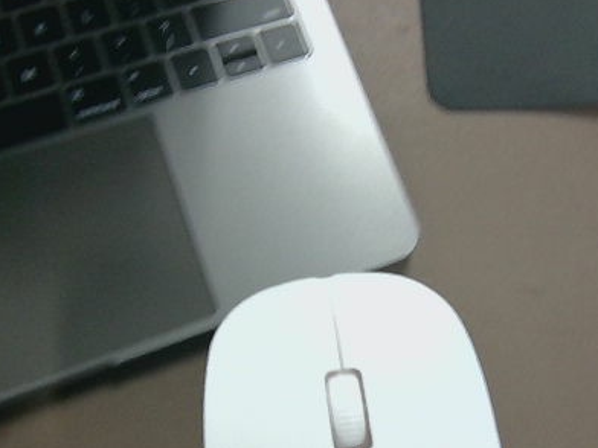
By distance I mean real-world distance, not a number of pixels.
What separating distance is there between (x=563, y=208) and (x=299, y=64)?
0.415 ft

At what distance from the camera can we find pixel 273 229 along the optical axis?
28.0 centimetres

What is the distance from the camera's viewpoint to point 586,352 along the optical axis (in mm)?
278

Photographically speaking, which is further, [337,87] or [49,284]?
[337,87]

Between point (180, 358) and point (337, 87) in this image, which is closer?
point (180, 358)

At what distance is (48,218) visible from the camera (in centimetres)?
27.6

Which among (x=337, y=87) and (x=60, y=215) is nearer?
(x=60, y=215)

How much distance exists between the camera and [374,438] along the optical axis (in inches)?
5.04

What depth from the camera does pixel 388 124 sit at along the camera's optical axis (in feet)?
0.996

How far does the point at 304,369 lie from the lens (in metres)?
0.134

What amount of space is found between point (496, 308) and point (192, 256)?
0.122m

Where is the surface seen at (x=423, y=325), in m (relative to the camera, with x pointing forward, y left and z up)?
(0.137, -0.024, -0.020)

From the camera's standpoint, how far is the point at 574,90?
1.029 ft

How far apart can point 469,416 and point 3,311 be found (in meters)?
0.195

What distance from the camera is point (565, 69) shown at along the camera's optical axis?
1.038 ft

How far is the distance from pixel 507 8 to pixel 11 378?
259 millimetres

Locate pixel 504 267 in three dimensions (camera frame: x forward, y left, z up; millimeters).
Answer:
(287, -84, -18)

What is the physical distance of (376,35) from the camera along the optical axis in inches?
12.45

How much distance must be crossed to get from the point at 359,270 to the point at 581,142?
0.381 ft

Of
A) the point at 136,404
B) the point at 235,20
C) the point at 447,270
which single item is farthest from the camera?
the point at 235,20

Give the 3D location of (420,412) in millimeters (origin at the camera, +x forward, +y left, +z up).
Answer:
(129, -23, -35)

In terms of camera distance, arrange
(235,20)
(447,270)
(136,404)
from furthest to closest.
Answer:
(235,20) → (447,270) → (136,404)

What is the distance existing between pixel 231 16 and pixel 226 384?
21.0 cm
